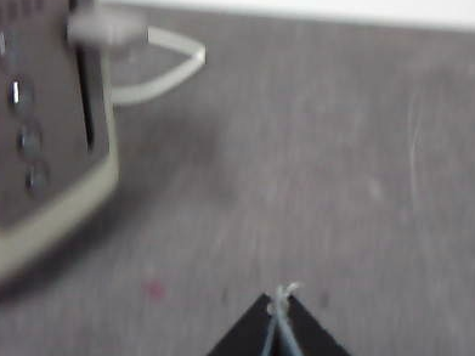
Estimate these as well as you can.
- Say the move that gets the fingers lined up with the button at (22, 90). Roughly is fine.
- left by 11 cm, then up by 3 cm
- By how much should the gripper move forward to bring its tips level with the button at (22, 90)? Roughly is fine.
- around 11 cm
